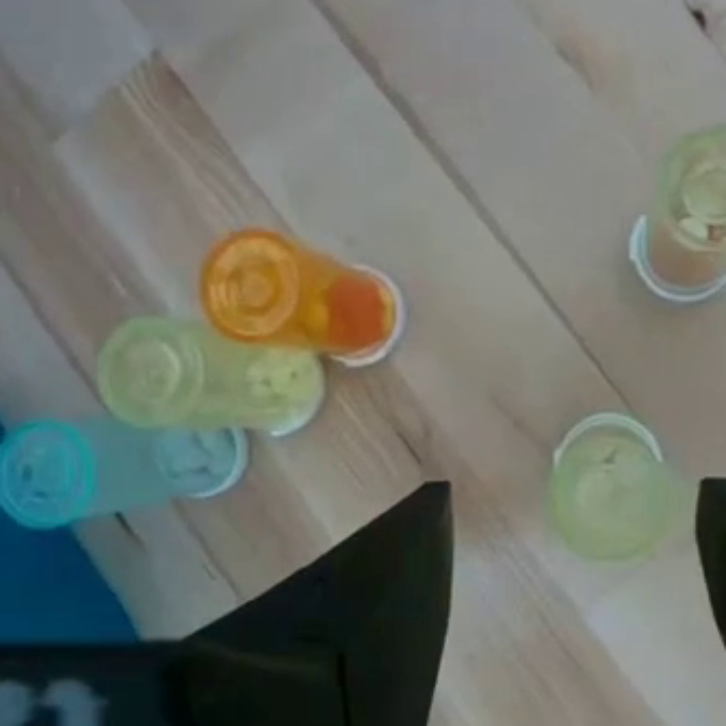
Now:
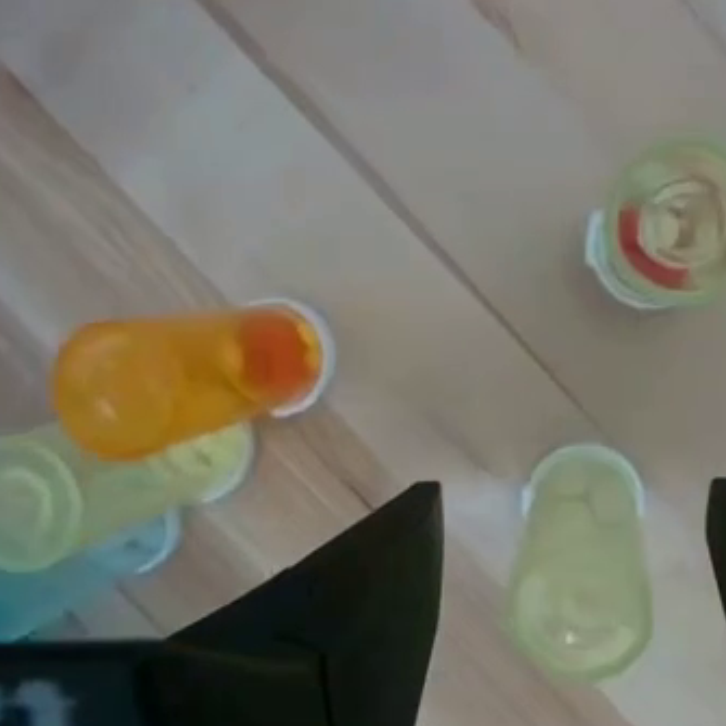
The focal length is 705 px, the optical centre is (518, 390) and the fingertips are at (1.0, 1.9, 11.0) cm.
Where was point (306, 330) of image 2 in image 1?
[385, 293]
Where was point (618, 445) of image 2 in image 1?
[642, 419]
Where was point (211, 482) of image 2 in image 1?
[282, 416]
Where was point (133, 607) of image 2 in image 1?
[191, 536]
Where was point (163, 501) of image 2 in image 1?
[245, 419]
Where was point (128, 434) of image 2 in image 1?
[255, 323]
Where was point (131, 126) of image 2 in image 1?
[265, 123]
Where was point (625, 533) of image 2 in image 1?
[643, 500]
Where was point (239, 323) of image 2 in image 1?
[333, 278]
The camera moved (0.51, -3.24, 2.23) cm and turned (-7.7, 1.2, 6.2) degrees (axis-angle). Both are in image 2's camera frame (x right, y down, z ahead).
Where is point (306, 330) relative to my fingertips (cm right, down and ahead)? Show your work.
Match in image 1: (385, 293)
Lens distortion: small
Without the rotation = (385, 293) rotated by (7.7, -1.2, -6.2) degrees = (351, 210)
Disparity in y = 210 - 330 = -120 px
Pixels from centre = 210 - 390 = -180 px
Depth = (focal length × move down - pixels from centre × move ahead) / disparity = (705 × (-3.24) - (-180) × 2.23) / (-120) = (-2284.2 - (-401.4)) / (-120) = -1882.8 / (-120) = 15.7 cm
Right of the camera = (x - centre x) × depth / focal length = (306 - 518) × 15.7 / 705 = -4.7 cm
Down from the camera = (y - centre y) × depth / focal length = (330 - 390) × 15.7 / 705 = -1.3 cm
Offset = (right, down, depth) - fingertips = (-4.7, -1.3, 15.7) - (1.0, 1.9, 11.0) = (-5.7, -3.2, 4.7) cm
Between the fingers? no
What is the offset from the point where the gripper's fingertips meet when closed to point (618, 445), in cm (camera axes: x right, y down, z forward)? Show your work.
Match in image 1: (642, 419)
Lens distortion: small
Without the rotation = (642, 419) rotated by (7.7, -1.2, -6.2) degrees = (625, 311)
Disparity in y = 311 - 445 = -134 px
Pixels from centre = 311 - 390 = -79 px
Depth = (focal length × move down - pixels from centre × move ahead) / disparity = (705 × (-3.24) - (-79) × 2.23) / (-134) = (-2284.2 - (-176.17)) / (-134) = -2108.03 / (-134) = 15.7 cm
Right of the camera = (x - centre x) × depth / focal length = (618 - 518) × 15.7 / 705 = 2.2 cm
Down from the camera = (y - centre y) × depth / focal length = (445 - 390) × 15.7 / 705 = 1.2 cm
Offset = (right, down, depth) - fingertips = (2.2, 1.2, 15.7) - (1.0, 1.9, 11.0) = (1.2, -0.7, 4.7) cm
Between the fingers? no
